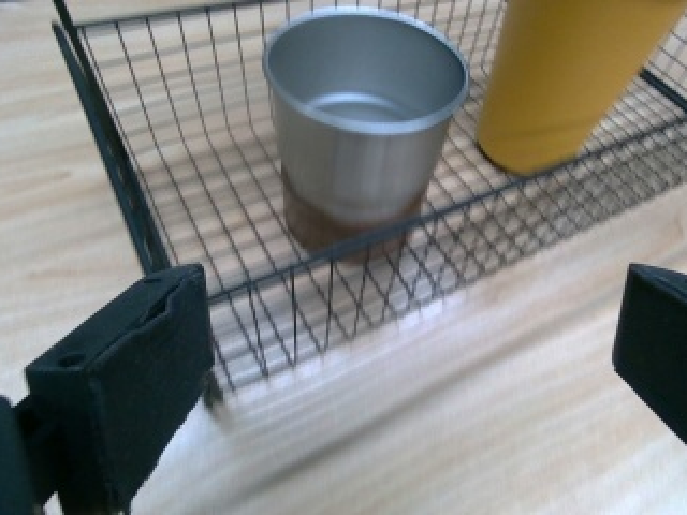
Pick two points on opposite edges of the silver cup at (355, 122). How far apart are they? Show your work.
Physical size ≈ 6.7 cm
Edges: (278, 134), (458, 106)
Apparent size = √((458 − 278)² + (134 − 106)²) = 182 px
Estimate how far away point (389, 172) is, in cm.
17.2
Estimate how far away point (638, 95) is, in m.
0.335
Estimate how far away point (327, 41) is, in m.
0.204
